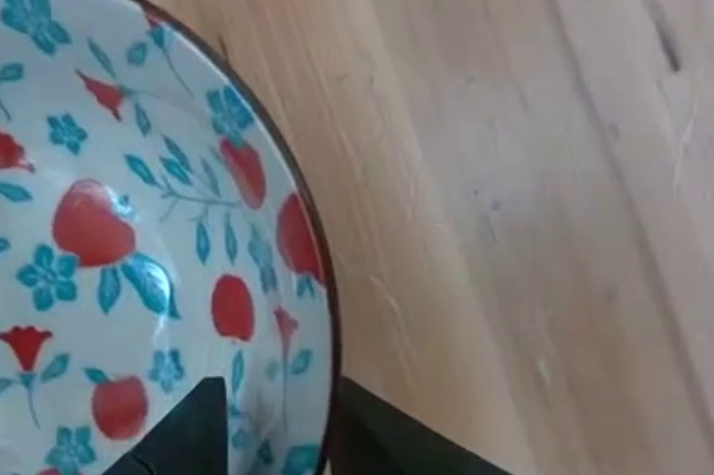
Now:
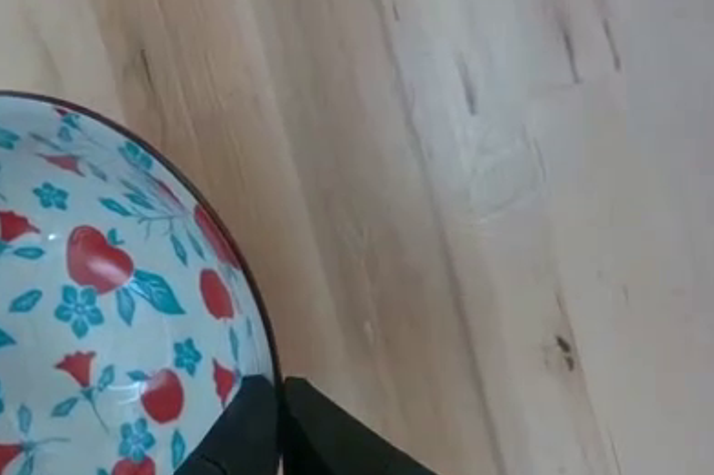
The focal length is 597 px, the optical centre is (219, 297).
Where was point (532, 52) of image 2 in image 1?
out of view
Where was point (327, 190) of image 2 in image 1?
[475, 187]
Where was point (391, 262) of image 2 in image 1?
[570, 275]
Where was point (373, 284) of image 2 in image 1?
[546, 306]
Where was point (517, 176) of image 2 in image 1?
out of view
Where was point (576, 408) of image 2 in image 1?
out of view
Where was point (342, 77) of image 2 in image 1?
[485, 40]
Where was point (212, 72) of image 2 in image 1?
[312, 50]
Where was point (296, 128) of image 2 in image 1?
[427, 111]
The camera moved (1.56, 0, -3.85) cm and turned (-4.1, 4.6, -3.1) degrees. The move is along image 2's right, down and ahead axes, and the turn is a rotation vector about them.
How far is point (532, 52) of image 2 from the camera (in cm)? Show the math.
Match in image 1: out of view, so can't triangulate
Estimated depth ≈ 15.7 cm
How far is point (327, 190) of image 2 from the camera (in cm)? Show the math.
Match in image 1: (475, 187)
Lens distortion: small
With the camera's turn undone = (475, 187) rotated by (4.1, -4.6, 3.1) degrees = (430, 159)
Disparity in x = 430 - 327 = 103 px
Pixels from centre = 430 - 219 = 211 px
Depth = (focal length × move right - pixels from centre × move ahead) / disparity = (597 × 1.56 - 211 × (-3.85)) / 103 = (931.32 - (-812.35)) / 103 = 1743.67 / 103 = 16.9 cm
